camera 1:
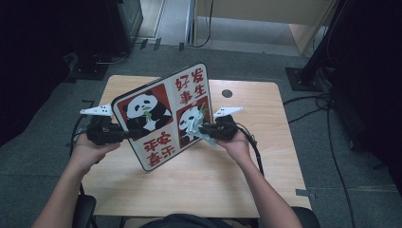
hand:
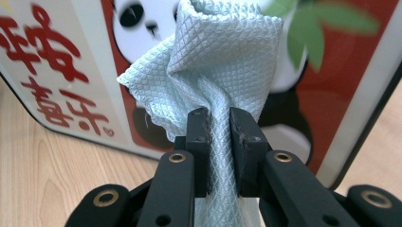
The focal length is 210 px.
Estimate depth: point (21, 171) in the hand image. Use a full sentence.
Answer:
Point (21, 171) in the hand image lies at roughly 21.9 centimetres from the camera.
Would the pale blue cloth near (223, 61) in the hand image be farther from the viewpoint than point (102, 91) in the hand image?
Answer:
No
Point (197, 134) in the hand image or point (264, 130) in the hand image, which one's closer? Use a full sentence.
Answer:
From the camera's viewpoint, the closer of point (264, 130) in the hand image and point (197, 134) in the hand image is point (197, 134) in the hand image.
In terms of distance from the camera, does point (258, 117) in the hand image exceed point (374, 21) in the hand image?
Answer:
Yes
